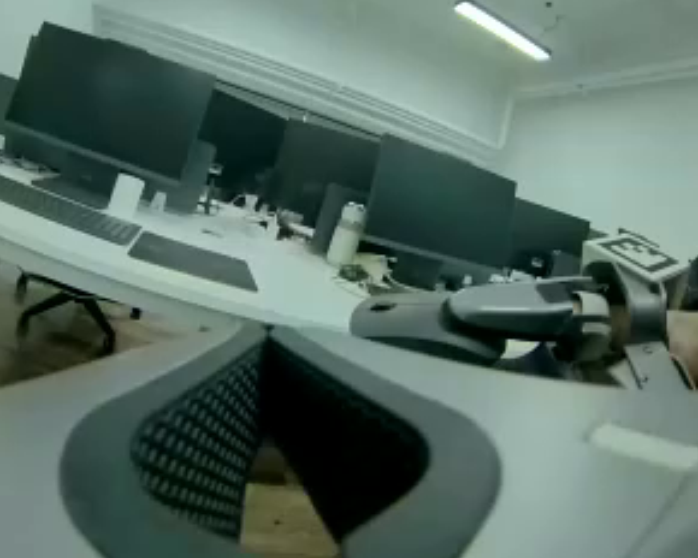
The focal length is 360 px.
depth at the spot at pixel 256,82 (feet) = 10.9
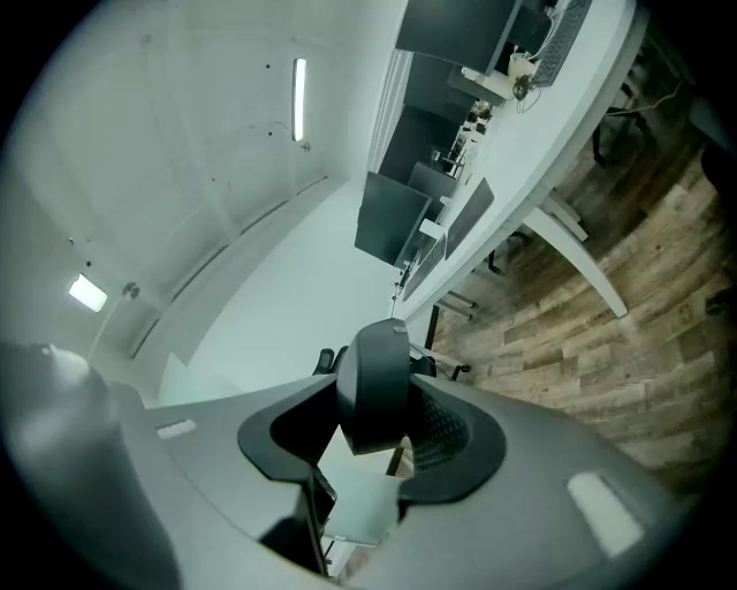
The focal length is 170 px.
depth at the spot at pixel 308,179 (feet) = 10.1
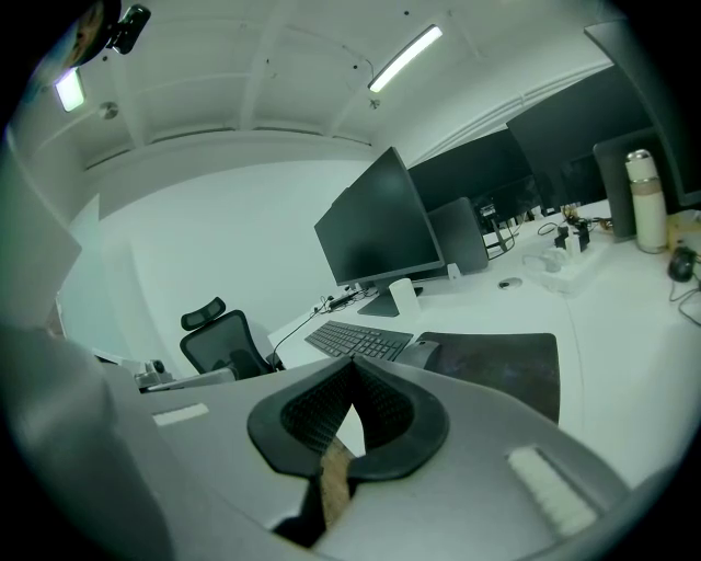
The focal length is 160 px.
depth at the spot at pixel 473,259 (feet) = 1.5
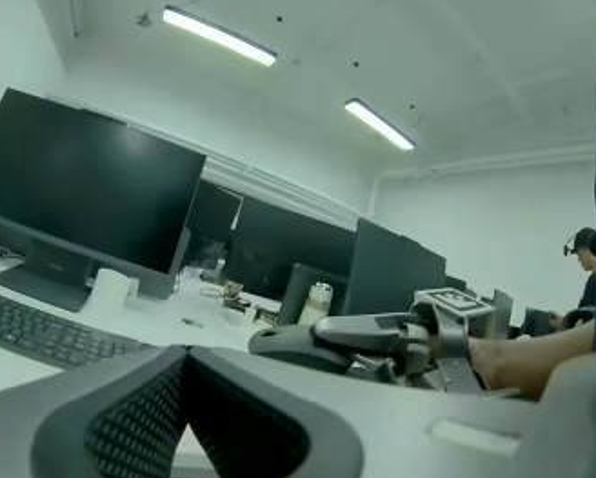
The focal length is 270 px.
depth at the spot at pixel 66,200 (feet) = 1.4
